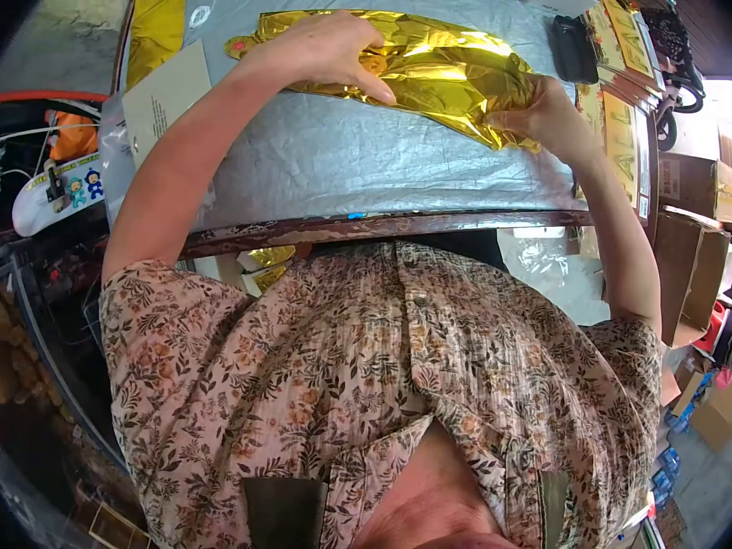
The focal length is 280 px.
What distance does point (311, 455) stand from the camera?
152 millimetres

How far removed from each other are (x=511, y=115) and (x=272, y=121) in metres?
0.274

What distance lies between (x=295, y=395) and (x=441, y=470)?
113 millimetres

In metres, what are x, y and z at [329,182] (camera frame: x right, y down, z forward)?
(-0.043, -0.107, 0.314)

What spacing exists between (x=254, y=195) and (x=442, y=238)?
0.339 metres

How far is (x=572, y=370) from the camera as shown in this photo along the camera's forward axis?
0.210 meters

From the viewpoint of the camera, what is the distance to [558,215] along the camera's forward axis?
298mm

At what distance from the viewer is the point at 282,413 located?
0.559ft

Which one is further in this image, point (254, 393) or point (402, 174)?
point (402, 174)

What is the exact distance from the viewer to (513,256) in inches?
42.86

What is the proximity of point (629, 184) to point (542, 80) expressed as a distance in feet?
0.762

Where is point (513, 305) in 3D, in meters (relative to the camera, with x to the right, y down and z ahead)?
(0.171, 0.037, 0.296)

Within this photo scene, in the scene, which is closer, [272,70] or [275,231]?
[272,70]

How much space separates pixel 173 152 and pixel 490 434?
31.3 centimetres

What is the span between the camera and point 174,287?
0.192 meters

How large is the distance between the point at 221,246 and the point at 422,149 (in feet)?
0.904

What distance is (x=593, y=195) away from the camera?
0.697ft

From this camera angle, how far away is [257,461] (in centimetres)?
14.0

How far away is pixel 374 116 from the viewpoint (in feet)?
0.945

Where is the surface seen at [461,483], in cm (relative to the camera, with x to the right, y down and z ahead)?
(6.1, 13.7, 14.0)
